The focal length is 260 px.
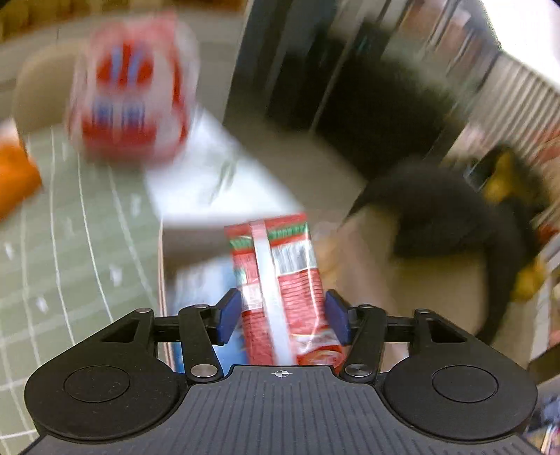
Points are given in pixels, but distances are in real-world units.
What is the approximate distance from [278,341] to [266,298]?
0.027m

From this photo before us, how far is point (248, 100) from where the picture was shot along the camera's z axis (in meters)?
2.427

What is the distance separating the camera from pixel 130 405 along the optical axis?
42 millimetres

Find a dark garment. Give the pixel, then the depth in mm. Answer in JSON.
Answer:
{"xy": [438, 217], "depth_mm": 474}

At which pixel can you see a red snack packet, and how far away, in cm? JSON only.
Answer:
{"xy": [280, 280], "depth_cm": 15.6}

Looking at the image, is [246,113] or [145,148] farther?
[246,113]

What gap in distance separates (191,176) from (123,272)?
178mm

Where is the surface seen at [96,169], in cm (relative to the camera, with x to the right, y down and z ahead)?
(-28.0, -9.5, 31.8)

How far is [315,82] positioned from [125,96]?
196.8cm

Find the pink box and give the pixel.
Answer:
[165,280]

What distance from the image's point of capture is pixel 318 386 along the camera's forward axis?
0.055 metres

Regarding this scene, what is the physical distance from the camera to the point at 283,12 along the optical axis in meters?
2.080

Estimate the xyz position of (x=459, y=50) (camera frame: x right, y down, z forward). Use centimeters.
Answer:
(203.1, -205.6, 190.9)

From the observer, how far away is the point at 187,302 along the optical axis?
0.220m

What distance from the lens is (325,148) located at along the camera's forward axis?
87.13 inches

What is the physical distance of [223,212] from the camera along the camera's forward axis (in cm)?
34.0

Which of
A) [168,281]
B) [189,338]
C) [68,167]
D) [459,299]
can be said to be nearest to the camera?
[189,338]

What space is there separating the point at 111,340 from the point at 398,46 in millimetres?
2516

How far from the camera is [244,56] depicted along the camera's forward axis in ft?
8.390

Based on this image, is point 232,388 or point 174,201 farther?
point 174,201
